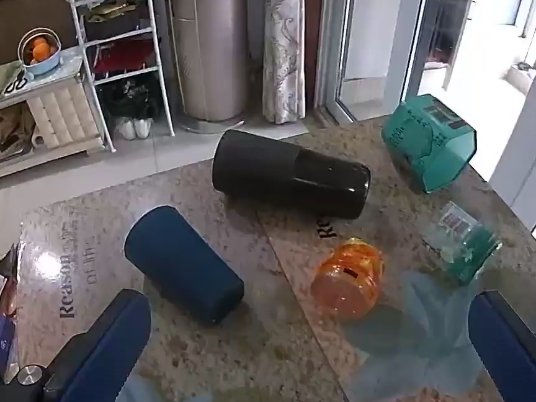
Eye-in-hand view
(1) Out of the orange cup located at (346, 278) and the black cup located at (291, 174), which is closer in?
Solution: The orange cup.
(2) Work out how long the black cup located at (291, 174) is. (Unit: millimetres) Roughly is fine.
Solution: 176mm.
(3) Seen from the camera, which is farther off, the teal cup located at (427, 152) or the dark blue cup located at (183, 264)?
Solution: The teal cup.
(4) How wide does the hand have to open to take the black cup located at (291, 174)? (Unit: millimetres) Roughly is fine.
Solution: 69mm.
